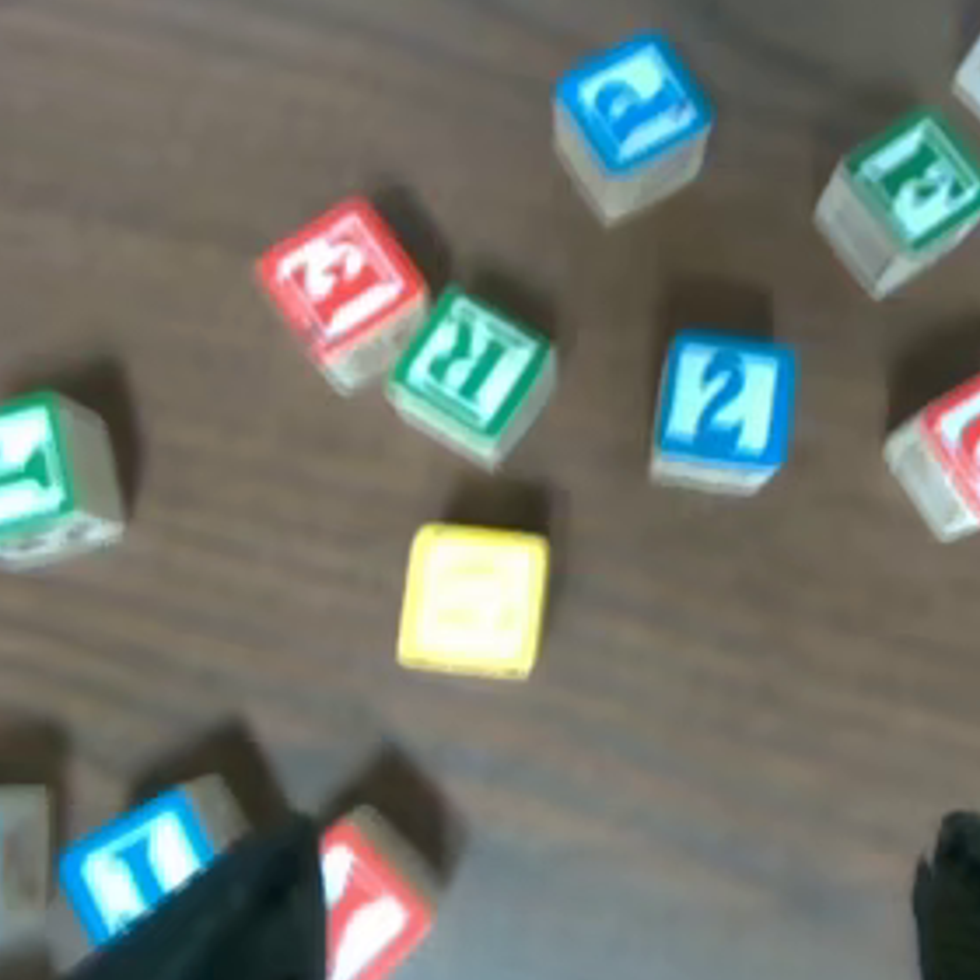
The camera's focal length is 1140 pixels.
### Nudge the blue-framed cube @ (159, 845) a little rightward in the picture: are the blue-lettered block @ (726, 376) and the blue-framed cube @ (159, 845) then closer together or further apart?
closer together

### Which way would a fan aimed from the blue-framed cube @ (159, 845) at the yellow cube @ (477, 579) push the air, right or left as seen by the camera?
right

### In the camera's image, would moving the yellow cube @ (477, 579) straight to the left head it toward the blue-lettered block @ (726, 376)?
no

